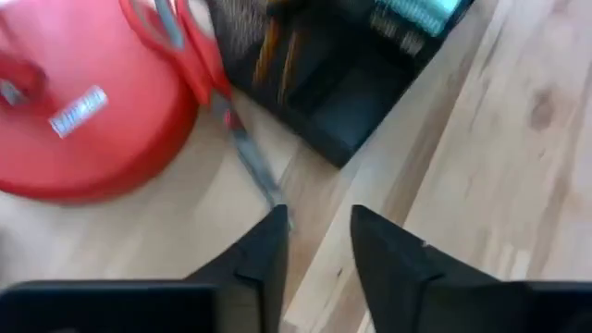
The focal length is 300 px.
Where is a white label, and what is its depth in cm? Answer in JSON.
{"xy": [80, 109], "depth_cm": 17.4}
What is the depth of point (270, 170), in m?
0.200
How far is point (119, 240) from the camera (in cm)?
18.2
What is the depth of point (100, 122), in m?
0.172
